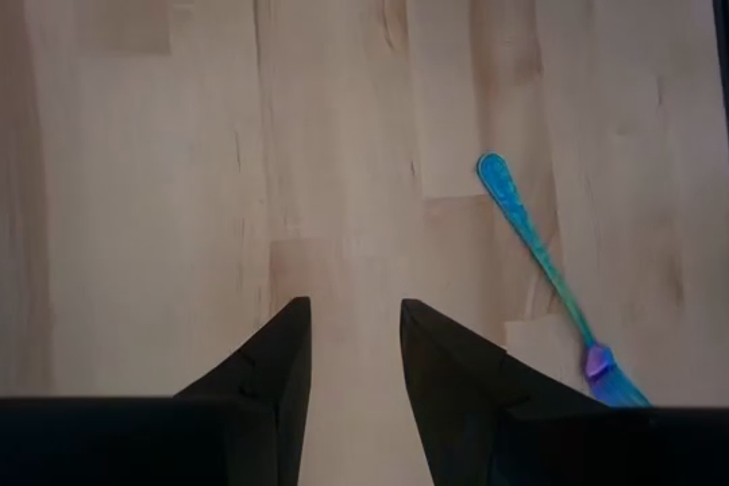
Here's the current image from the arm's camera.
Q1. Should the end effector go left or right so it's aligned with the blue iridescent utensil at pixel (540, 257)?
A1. Right

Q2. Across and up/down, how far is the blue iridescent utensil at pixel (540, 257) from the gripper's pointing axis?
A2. Right: 4.8 inches, then down: 1.7 inches

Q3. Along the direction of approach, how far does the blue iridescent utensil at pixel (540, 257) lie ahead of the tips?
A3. 6.2 inches

